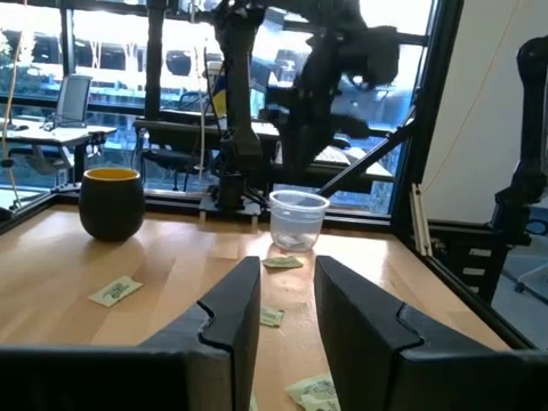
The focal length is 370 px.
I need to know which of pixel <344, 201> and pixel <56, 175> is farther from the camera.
pixel <56, 175>

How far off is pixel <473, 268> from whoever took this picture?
82.1cm

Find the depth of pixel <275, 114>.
57.3cm

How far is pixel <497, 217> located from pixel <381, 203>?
24.7cm

